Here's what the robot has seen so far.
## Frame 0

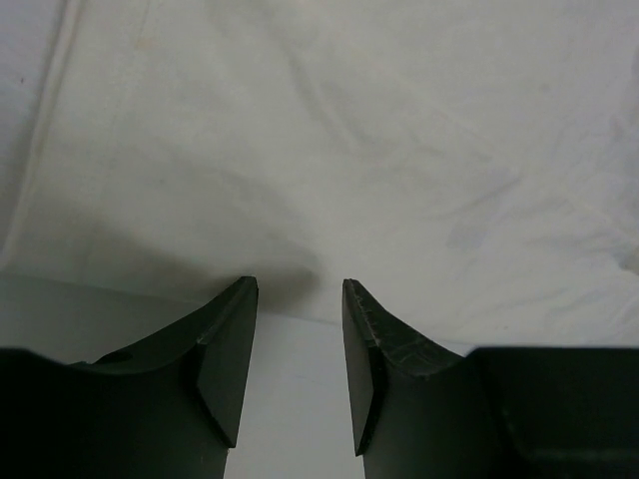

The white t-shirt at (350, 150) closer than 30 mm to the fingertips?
No
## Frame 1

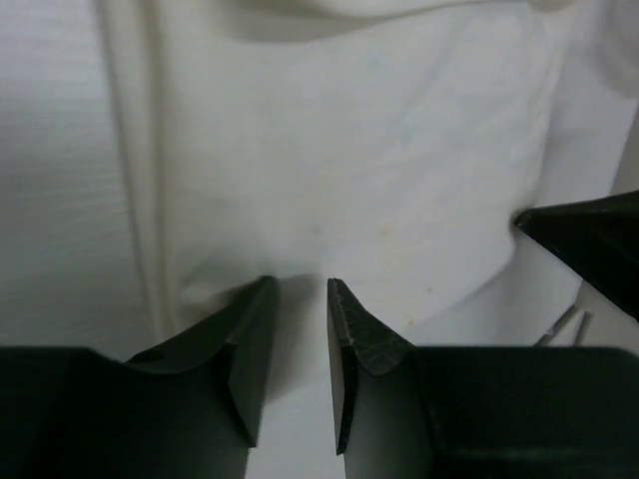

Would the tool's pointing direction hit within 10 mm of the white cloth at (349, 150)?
No
